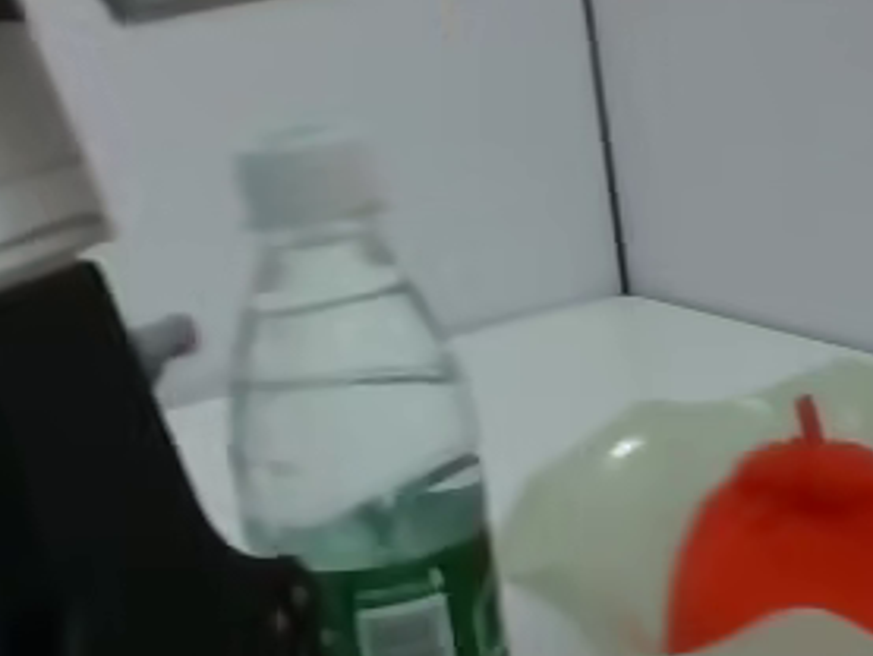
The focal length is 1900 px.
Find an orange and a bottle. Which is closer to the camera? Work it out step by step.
Orange: at (827, 556), depth ≈ 48.7 cm
Bottle: at (370, 550), depth ≈ 43.6 cm
Comparison: 43.6 < 48.7
Closer to the camera: bottle
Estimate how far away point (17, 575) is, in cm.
33.2
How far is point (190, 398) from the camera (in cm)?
96.2
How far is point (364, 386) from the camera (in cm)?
43.3
